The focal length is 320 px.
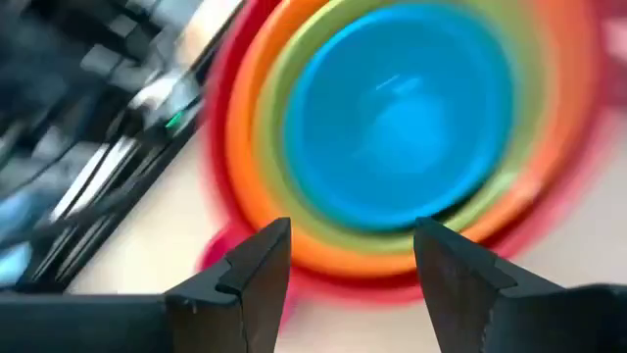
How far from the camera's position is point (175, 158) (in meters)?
0.477

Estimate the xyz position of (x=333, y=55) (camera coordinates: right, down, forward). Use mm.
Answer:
(15, -98, 253)

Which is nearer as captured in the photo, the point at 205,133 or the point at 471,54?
the point at 471,54

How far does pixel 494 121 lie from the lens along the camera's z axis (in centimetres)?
18.5

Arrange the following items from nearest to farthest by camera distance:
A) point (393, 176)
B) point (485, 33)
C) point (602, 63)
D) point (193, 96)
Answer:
point (602, 63), point (485, 33), point (393, 176), point (193, 96)

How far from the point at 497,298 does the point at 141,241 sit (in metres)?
0.523

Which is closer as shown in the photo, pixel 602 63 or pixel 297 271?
pixel 602 63

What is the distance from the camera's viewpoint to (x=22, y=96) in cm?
20.6

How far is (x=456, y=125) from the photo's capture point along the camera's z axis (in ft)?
0.688

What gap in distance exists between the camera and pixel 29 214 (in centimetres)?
46.1

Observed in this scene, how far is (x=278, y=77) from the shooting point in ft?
0.856

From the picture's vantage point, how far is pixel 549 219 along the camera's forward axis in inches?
5.60

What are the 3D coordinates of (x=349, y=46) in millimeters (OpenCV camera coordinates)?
(27, -103, 249)

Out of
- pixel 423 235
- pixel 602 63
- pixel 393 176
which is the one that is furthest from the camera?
pixel 393 176

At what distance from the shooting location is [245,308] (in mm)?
60

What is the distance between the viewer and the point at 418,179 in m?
0.215

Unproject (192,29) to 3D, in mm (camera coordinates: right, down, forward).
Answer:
(-189, -229, 487)

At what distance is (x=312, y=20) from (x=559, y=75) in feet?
0.573

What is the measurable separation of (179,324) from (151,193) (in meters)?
0.514

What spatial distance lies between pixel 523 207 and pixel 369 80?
14.5 cm

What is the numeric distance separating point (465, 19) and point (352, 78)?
88mm

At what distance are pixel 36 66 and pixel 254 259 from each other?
23.8cm

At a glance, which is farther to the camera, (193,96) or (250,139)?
(193,96)
